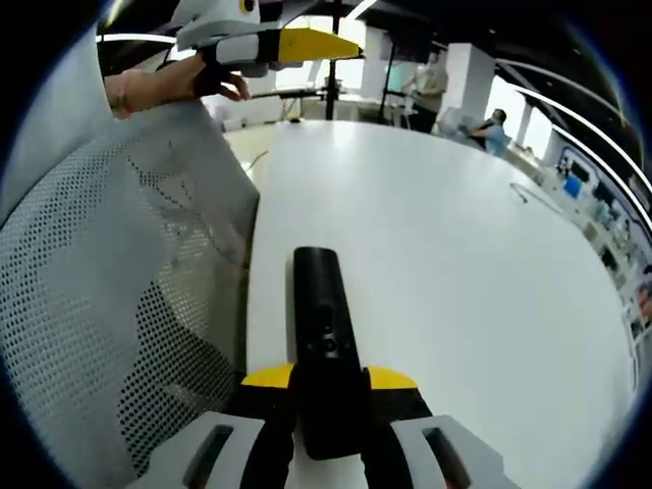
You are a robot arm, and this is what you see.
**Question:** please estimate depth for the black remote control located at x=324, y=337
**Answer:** 11.1 cm

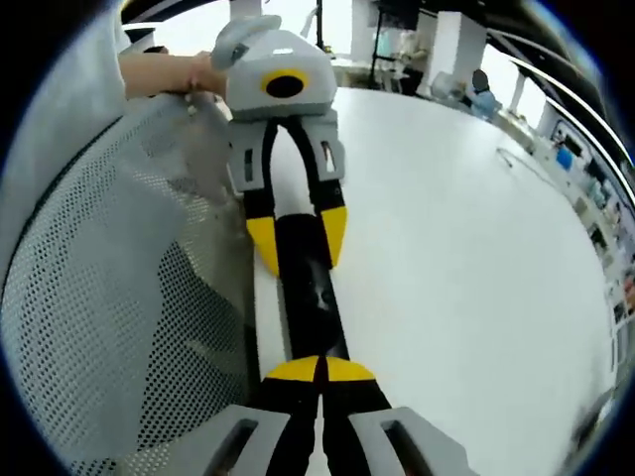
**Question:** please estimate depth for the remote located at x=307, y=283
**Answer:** 15.5 cm

